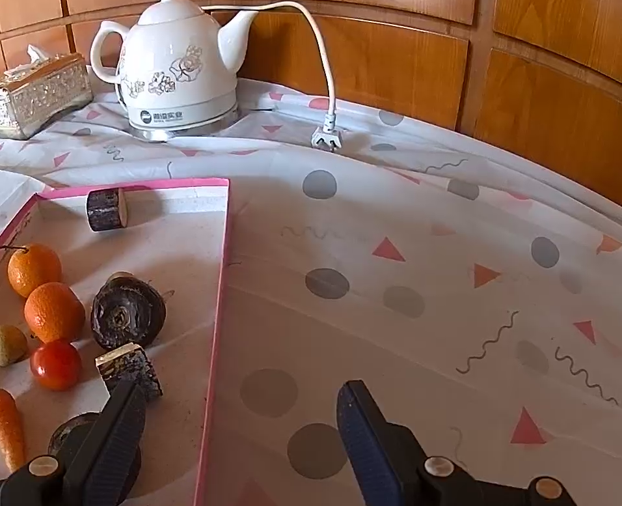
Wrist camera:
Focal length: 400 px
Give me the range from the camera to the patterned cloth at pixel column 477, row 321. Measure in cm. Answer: 26.2 cm
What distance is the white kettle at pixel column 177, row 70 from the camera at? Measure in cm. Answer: 40.3 cm
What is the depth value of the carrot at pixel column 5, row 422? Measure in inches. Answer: 5.8 in
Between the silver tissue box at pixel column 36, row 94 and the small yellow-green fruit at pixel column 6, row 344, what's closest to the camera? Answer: the small yellow-green fruit
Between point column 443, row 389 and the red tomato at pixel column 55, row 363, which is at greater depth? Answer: point column 443, row 389
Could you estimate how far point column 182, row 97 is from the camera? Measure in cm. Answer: 42.4 cm
